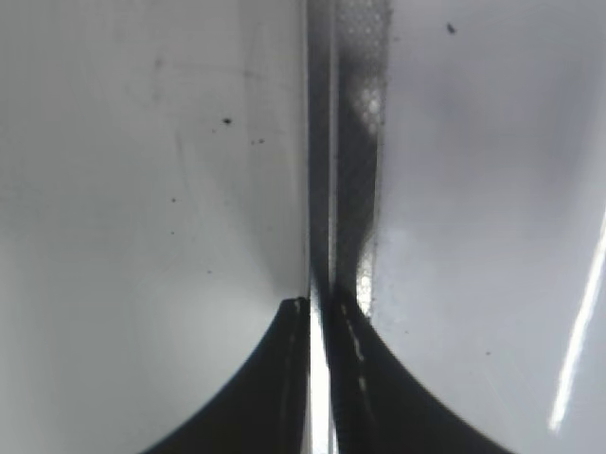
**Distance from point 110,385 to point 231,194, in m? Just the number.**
0.068

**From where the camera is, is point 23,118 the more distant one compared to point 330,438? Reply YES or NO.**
NO

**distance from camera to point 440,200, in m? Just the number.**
0.108

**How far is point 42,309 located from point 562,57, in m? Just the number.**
0.135

